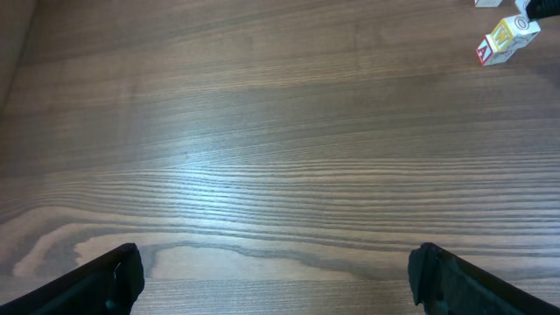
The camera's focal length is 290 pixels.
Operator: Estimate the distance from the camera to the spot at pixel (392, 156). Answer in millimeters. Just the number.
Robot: 370
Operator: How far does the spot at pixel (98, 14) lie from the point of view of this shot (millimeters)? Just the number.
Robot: 552
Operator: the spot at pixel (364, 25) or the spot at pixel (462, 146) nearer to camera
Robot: spot at pixel (462, 146)
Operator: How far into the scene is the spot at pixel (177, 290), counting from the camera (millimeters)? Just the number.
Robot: 366
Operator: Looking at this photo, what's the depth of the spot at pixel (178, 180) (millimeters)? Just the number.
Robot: 413
